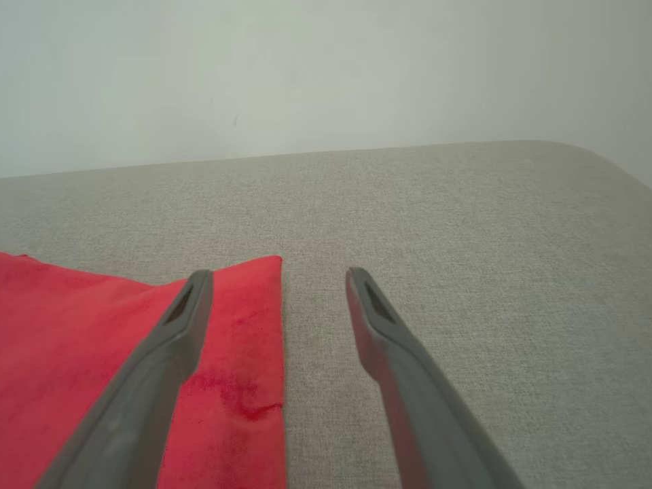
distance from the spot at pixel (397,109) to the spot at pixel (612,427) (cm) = 50.9
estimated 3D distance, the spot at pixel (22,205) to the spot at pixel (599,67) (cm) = 81.5
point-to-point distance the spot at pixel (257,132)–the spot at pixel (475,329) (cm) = 49.2
